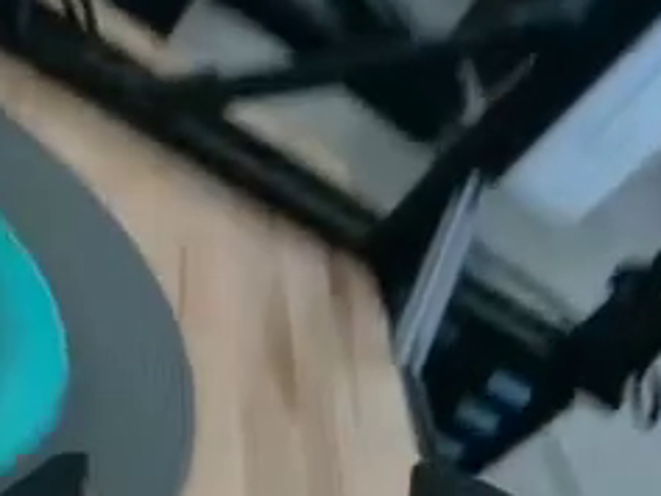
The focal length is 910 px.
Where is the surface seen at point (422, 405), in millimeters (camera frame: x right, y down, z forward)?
(60, 107, 619)

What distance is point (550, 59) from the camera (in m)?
0.643

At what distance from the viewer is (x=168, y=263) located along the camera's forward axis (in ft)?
1.756

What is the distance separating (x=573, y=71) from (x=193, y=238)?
0.277 meters

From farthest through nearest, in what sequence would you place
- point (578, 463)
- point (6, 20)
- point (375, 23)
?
point (578, 463) → point (375, 23) → point (6, 20)

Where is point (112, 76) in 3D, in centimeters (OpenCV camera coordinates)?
(-15.0, -11.8, 61.9)

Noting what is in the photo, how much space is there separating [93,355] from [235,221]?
8.67 inches

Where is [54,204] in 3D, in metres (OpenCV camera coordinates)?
(-0.156, -0.025, 0.497)

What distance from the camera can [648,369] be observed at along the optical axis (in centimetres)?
82.0

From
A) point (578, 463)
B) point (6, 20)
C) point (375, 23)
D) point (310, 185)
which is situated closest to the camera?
point (6, 20)

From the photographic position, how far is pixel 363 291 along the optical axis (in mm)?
690

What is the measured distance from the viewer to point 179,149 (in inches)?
25.52

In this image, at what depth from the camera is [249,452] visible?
457 mm

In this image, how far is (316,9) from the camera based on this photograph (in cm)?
96.1

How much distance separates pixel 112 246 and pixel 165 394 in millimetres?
107

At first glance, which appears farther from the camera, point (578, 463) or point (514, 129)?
point (578, 463)

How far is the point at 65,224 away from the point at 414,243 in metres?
0.300

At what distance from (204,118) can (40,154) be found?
17.3 cm

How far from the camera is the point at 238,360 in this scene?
1.671 ft

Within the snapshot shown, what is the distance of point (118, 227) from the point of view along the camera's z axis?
1.723 feet

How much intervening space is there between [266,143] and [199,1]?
301 mm

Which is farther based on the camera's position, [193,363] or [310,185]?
[310,185]
